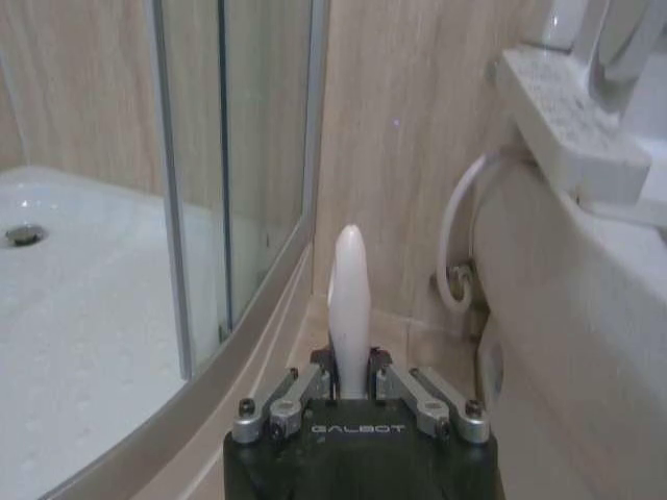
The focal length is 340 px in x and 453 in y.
Has pixel (369, 28) got more than 130 cm of space between it and the camera?
no
Has pixel (186, 314) got more than 60 cm of space between it and the camera?
no
Has pixel (414, 142) got more than 31 cm of space between it and the camera?
yes
